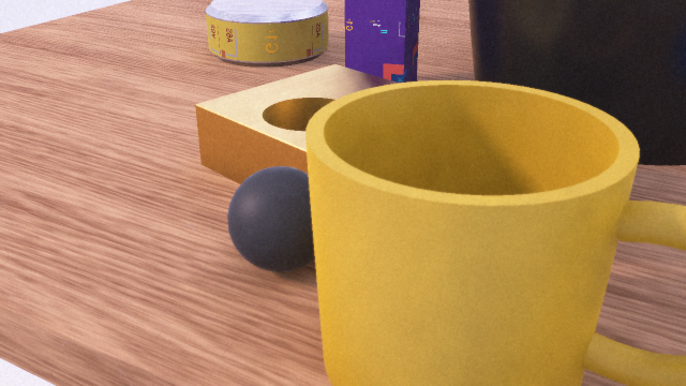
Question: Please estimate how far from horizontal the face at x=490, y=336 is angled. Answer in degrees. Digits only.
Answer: 87

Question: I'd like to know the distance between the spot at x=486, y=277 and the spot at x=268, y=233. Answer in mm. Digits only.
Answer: 97

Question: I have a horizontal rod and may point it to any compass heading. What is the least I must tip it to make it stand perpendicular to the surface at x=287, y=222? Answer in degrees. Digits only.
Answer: 26

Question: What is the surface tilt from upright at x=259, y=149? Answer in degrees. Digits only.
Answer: 0

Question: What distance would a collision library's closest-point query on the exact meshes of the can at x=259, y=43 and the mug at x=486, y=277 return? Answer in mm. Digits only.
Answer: 262

